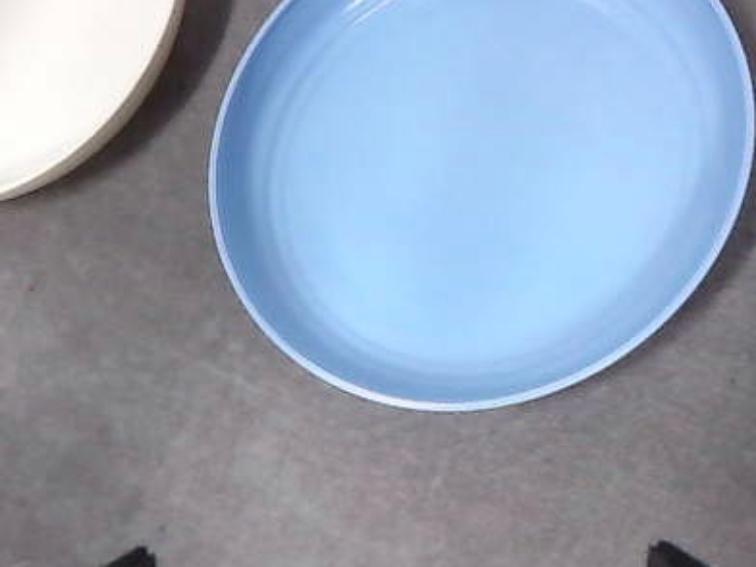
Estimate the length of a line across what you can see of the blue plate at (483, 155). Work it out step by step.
Actual span ≈ 19.8 cm
Edges: (213, 158), (751, 158)
Apparent span = 751 − 213 = 538 px
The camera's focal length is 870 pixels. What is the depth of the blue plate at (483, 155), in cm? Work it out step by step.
Distance from the camera = focal length × actual span / apparent span = 870 × 19.8 / 538 = 32.0 cm
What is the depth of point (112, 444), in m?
0.357
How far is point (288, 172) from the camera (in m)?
0.354
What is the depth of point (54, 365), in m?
0.373
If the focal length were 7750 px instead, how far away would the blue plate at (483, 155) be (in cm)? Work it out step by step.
Distance from the camera = focal length × actual span / apparent span = 7750 × 19.8 / 538 = 285.2 cm
